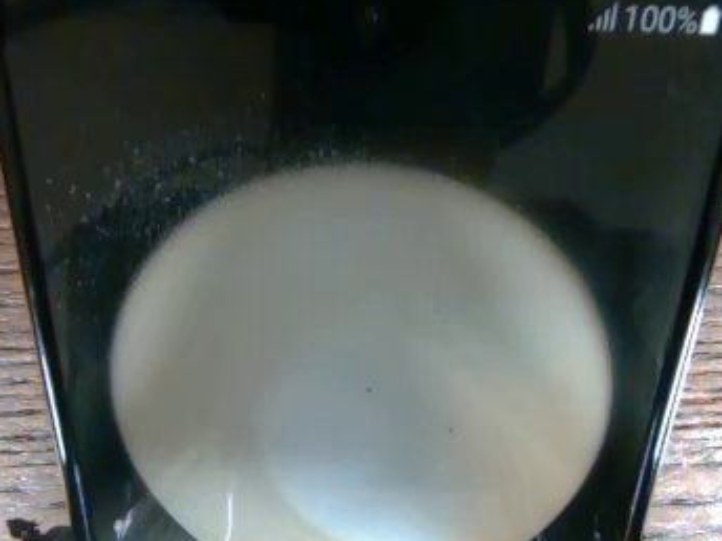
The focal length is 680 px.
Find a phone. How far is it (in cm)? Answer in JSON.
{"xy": [231, 93], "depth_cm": 6.4}
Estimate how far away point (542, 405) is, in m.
0.075
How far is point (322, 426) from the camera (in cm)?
7.6
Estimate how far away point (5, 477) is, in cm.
9.4
